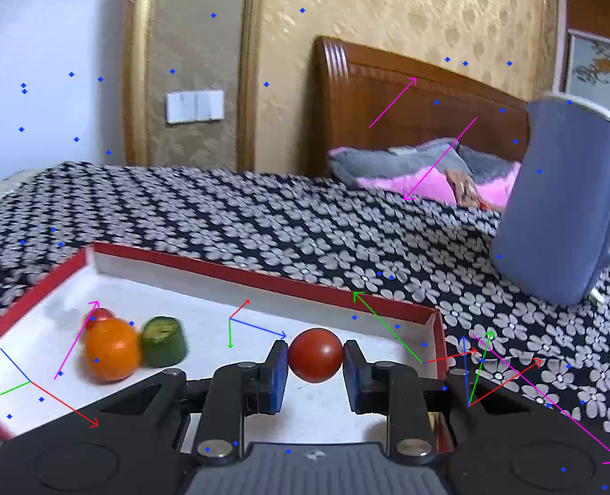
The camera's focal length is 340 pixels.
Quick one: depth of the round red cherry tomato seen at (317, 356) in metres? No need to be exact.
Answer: 0.13 meters
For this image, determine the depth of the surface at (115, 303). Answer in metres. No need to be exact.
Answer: 0.26 meters
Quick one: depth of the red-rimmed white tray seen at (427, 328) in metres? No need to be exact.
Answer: 0.23 meters
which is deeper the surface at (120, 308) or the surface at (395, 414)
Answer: the surface at (120, 308)
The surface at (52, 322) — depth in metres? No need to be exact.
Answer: 0.23 meters
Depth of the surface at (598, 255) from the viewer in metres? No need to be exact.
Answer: 0.29 meters
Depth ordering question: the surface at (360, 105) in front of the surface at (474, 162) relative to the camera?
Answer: yes
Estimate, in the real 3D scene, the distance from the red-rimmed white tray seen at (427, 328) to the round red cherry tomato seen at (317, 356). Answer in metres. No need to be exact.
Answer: 0.14 meters
